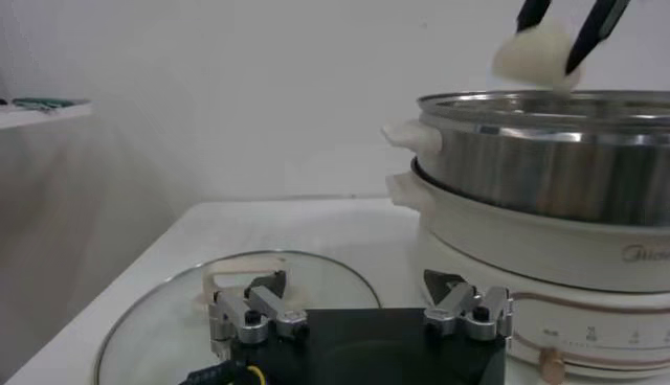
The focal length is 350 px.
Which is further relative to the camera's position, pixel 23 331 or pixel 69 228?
pixel 23 331

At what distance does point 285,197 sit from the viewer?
0.721 metres

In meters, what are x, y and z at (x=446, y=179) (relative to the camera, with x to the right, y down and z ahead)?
(0.098, -0.015, 0.312)

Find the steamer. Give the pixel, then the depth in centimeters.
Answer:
(544, 146), 23.7 centimeters

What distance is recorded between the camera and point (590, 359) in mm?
273

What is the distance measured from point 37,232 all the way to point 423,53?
89.1 centimetres

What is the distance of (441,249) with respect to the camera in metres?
0.339

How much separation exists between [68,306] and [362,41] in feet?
2.946

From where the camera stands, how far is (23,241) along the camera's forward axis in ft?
2.467

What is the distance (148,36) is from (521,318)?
0.713 metres

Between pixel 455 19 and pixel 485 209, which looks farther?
pixel 455 19

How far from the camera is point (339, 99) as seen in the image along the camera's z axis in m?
0.654

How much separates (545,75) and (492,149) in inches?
4.49

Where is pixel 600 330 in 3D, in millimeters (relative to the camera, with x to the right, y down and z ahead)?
(203, 104, 263)

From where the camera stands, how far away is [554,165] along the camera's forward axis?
0.781ft

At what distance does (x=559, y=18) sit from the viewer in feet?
1.963

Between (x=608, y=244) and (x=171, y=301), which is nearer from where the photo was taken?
(x=608, y=244)

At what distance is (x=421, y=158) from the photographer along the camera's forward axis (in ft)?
1.156
